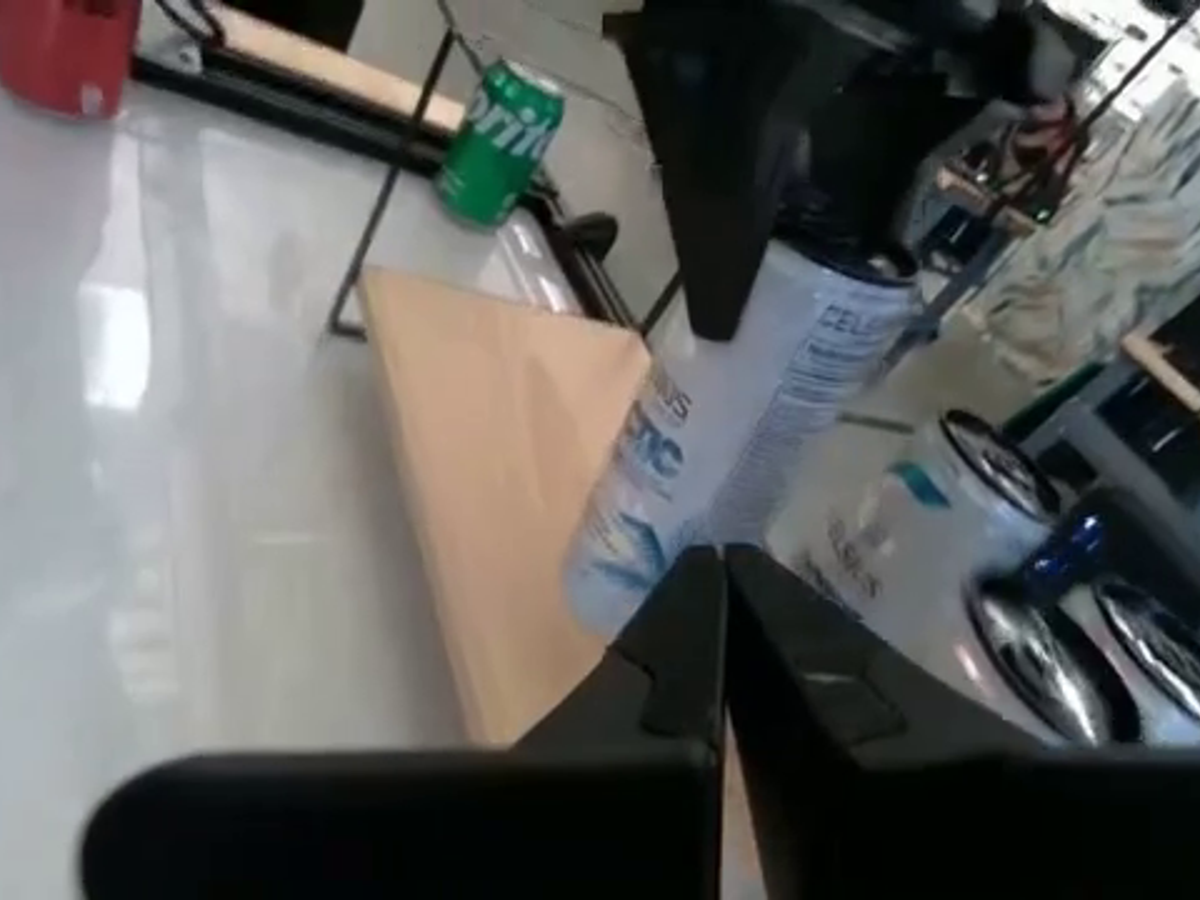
Determine the physical width of the canned beverage located at (518, 103). I need it in cm. Return JSON.

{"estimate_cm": 5.8}

depth of the red can located at (61, 41)
I need it in cm. Return JSON.

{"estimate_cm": 43.6}

